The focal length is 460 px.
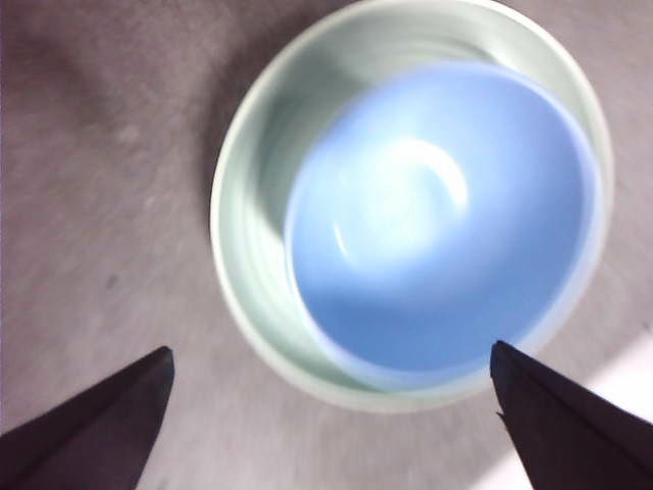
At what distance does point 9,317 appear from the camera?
0.21 metres

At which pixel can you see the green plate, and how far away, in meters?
(256, 225), 0.216 meters

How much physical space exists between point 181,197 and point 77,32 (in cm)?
7.7

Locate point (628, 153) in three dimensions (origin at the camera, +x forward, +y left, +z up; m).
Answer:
(0.265, -0.167, 0.052)

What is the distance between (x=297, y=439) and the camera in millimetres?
265

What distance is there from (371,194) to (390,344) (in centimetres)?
7.2

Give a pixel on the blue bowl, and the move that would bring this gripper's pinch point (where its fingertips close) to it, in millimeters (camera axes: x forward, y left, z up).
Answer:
(438, 214), offset (116, -53, 46)

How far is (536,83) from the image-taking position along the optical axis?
0.17 m

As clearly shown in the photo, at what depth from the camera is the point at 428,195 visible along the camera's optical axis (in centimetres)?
23.5

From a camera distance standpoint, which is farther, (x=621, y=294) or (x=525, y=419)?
(x=621, y=294)

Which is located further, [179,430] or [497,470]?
[497,470]

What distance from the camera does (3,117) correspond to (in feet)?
0.62

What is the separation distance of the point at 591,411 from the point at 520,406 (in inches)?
0.84

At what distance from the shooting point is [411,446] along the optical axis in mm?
286

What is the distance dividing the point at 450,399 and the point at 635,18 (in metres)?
0.23

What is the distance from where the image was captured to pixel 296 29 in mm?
205

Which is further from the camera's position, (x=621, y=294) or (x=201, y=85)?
(x=621, y=294)

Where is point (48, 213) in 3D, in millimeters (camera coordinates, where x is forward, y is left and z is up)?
(203, 124, 14)

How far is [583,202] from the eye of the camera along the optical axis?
0.20 meters
